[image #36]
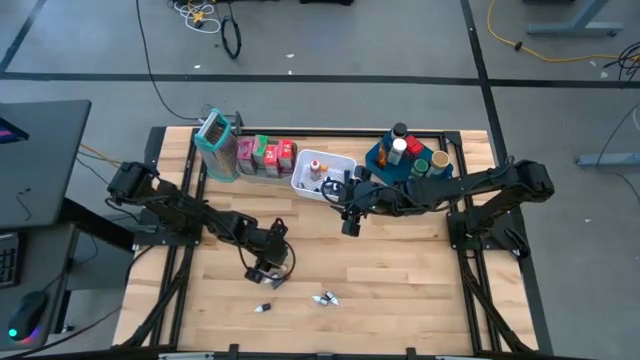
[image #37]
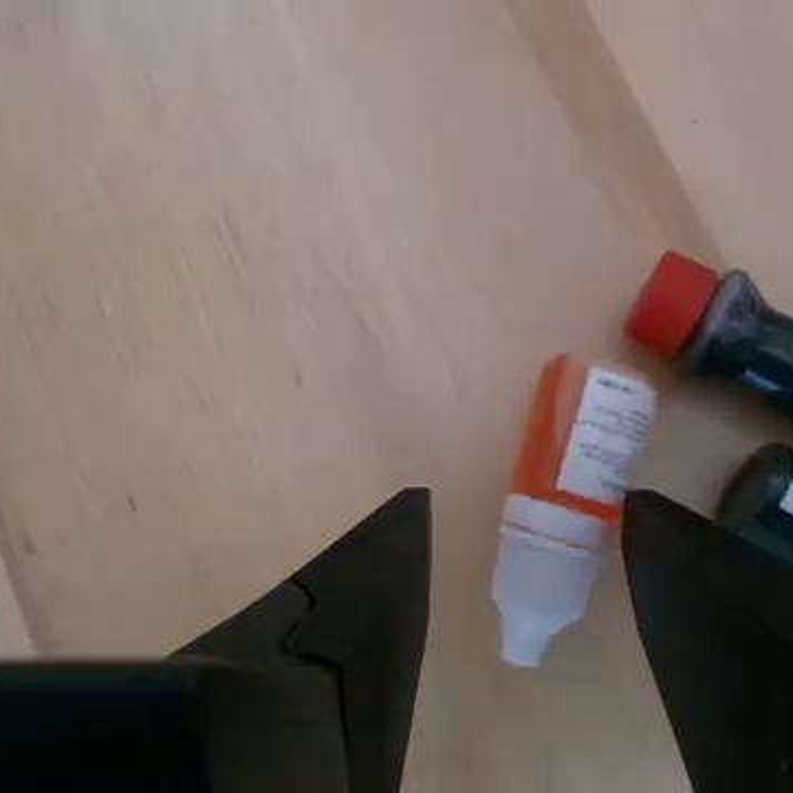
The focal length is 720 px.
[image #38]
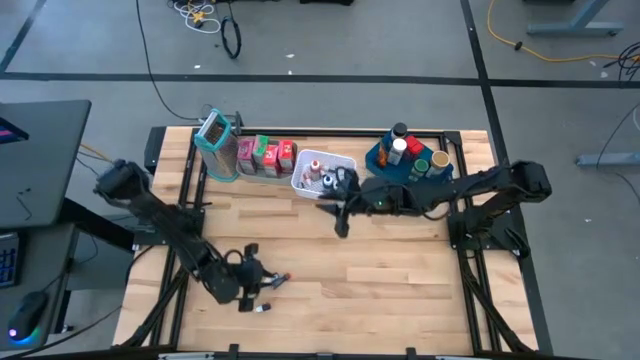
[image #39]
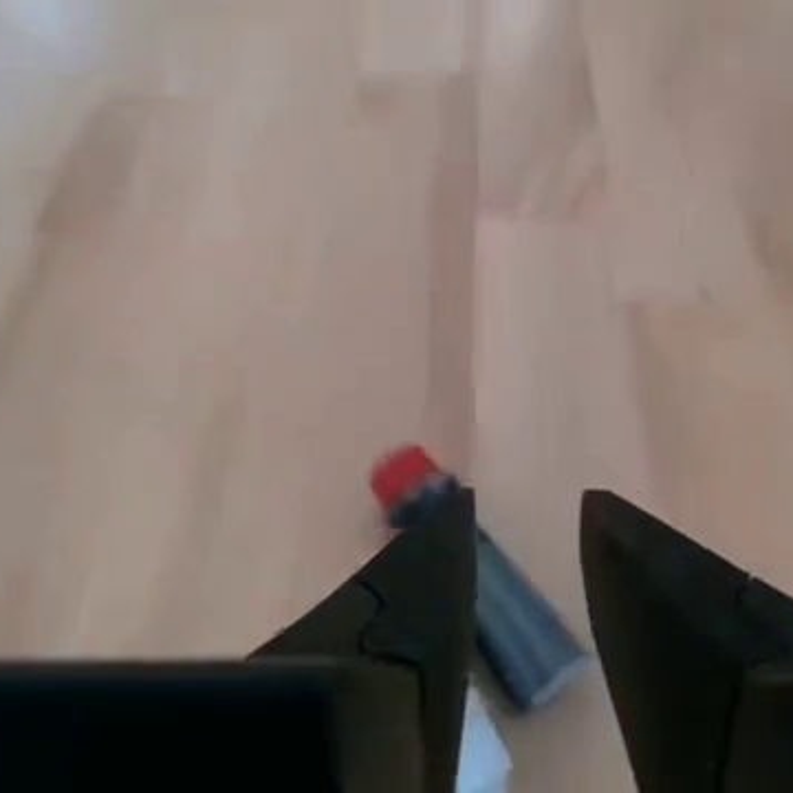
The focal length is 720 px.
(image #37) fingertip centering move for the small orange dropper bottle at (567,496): Right: 0.2 in; up: 0.2 in
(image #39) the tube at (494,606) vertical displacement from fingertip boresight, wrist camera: Down: 1.6 in
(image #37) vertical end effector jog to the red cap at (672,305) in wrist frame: Up: 1.2 in
